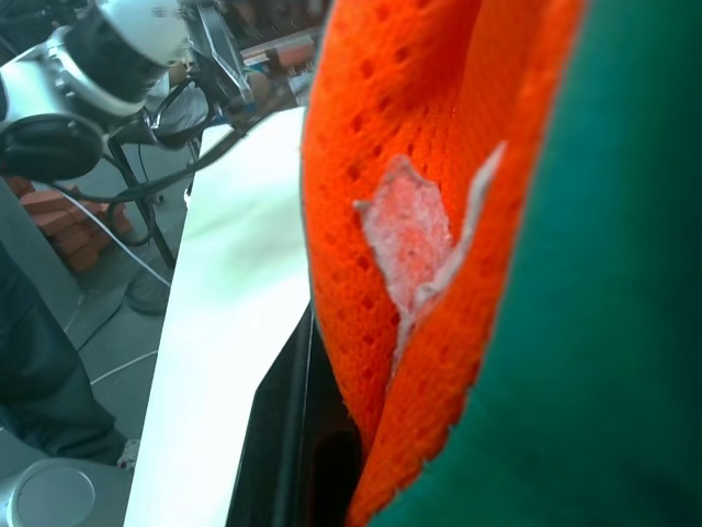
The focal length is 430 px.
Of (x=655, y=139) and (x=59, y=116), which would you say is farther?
(x=59, y=116)

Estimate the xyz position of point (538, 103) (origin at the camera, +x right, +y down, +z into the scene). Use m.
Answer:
(0.021, -0.017, 0.046)

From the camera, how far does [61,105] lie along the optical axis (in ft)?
0.863

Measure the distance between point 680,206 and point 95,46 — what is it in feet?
0.977

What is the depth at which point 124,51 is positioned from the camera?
24.9cm

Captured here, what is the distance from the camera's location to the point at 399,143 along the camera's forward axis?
0.191ft

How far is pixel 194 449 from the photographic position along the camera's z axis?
9.08 inches

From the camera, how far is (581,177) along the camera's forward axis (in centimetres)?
4.5

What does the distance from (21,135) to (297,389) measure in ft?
0.952

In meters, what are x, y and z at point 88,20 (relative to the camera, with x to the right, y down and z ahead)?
(-0.147, -0.139, 0.244)

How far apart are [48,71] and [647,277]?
12.70 inches

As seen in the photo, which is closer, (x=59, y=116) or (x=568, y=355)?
(x=568, y=355)

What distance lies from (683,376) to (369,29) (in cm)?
5.4

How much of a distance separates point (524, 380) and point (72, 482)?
0.421 meters

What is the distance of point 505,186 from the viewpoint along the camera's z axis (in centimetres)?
4.9

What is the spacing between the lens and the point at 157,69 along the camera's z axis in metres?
0.264

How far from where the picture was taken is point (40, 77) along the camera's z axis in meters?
0.259

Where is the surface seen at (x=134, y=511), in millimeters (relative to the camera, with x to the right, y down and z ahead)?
(-104, 122, 211)

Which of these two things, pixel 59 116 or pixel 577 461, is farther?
pixel 59 116

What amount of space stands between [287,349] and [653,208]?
0.051 m

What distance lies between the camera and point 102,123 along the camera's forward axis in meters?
0.279
